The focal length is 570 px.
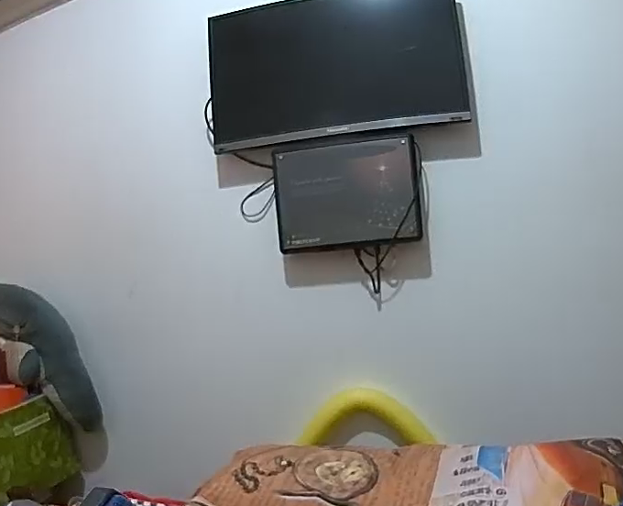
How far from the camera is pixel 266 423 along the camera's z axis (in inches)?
65.27

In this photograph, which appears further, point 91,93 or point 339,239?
point 91,93

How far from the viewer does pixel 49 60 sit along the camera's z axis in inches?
72.72

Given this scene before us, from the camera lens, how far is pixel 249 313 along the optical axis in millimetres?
1668

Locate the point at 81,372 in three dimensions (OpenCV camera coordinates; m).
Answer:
(-0.755, 0.362, 1.707)

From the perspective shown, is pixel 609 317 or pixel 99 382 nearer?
pixel 609 317

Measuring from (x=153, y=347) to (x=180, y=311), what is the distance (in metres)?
0.154

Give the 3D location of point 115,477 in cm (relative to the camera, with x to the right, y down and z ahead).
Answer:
(-70.0, 75.0, 178.4)

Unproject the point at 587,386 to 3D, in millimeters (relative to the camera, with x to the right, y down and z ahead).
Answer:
(780, 363, 1438)

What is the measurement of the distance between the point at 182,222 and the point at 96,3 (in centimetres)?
90.5

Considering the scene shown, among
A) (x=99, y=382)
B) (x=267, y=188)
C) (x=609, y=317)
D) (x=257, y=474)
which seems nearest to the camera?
(x=257, y=474)

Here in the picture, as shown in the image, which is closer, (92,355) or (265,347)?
(265,347)

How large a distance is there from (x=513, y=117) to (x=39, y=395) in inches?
66.37

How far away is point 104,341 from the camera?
177.9 centimetres

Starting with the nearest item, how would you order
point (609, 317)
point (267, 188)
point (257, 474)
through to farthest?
point (257, 474) < point (609, 317) < point (267, 188)

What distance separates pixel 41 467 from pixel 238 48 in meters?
1.412

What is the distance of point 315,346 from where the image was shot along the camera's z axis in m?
1.624

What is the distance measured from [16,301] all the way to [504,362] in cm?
153.8

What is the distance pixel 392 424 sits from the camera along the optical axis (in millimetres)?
1544

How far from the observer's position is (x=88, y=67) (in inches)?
71.04

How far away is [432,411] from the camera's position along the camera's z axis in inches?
60.85

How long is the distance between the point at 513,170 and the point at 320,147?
534mm

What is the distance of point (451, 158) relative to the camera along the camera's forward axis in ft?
5.027
